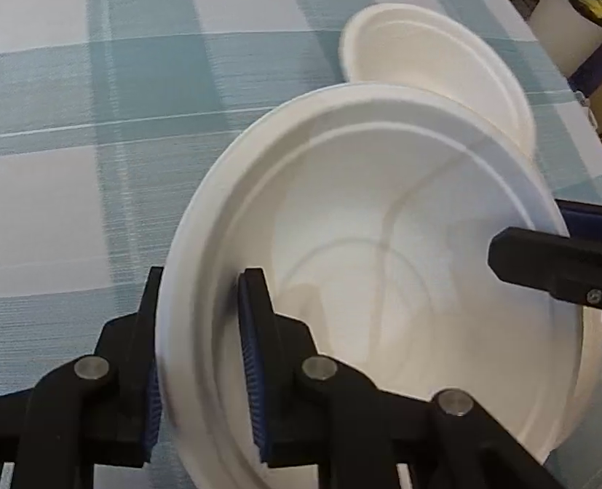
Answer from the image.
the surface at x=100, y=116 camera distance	0.248 m.
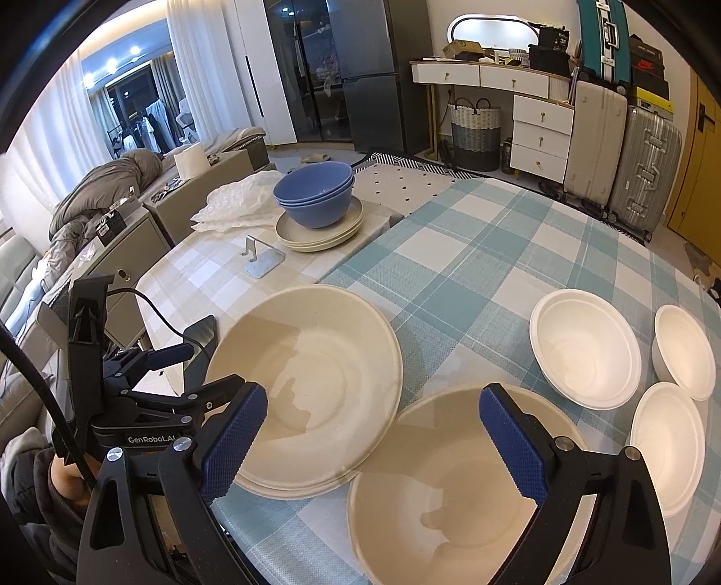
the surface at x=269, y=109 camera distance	2.363 m.
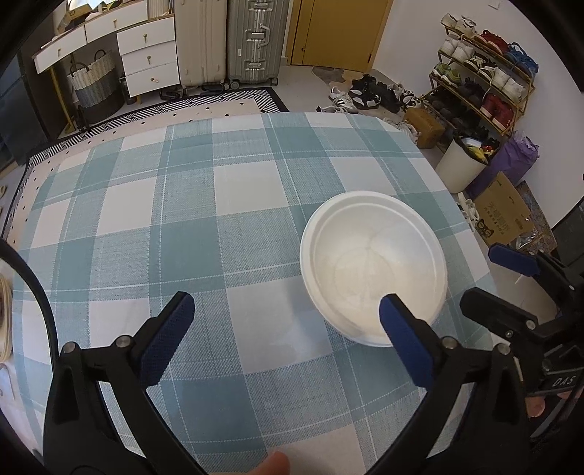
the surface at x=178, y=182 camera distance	0.273 m.
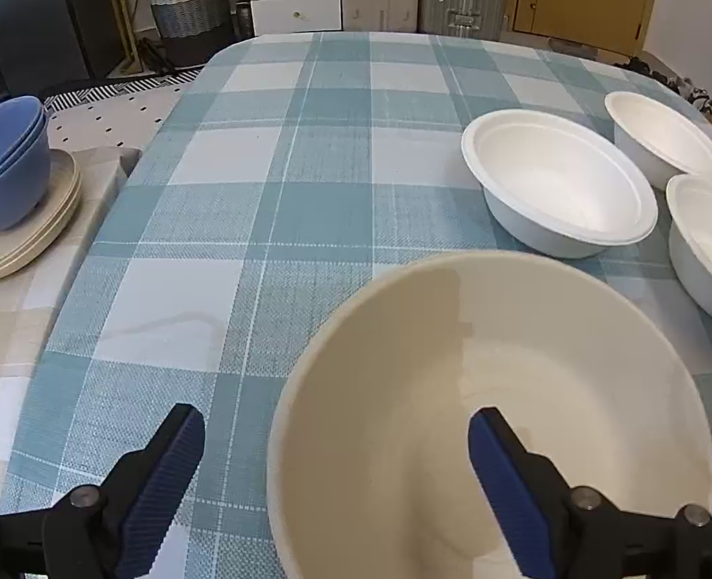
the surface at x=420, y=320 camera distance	0.219 m.
